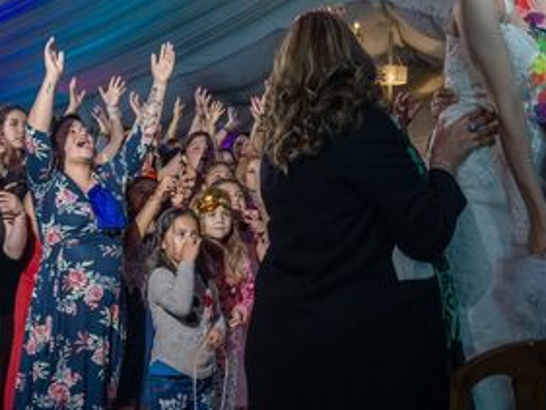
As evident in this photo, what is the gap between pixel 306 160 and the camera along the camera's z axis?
1821mm

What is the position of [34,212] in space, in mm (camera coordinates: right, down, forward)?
(-1132, 33, 4163)

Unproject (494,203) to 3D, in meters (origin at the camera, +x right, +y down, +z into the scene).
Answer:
(0.51, -0.01, 2.00)

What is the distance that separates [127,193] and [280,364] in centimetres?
304

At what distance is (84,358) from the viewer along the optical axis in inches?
147

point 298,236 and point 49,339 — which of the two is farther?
point 49,339

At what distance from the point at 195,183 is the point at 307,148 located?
286cm

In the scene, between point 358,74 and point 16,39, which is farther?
point 16,39

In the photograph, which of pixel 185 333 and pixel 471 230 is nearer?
pixel 471 230

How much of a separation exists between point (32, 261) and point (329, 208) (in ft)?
9.70

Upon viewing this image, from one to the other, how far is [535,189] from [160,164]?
11.9 ft

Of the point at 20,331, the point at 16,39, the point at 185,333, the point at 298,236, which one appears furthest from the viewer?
the point at 16,39

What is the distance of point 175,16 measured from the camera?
8220 millimetres

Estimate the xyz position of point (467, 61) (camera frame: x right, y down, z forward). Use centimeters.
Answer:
(45, -33, 198)

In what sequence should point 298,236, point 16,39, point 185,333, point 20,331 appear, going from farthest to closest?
point 16,39 → point 20,331 → point 185,333 → point 298,236

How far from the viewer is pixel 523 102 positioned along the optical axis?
1.94 meters

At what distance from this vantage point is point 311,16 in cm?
189

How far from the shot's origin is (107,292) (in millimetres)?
3802

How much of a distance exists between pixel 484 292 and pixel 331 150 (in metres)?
0.51

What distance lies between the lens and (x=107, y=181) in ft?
12.6

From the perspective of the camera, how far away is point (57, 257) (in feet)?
12.4

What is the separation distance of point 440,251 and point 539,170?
0.43 metres

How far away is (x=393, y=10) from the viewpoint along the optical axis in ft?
29.7
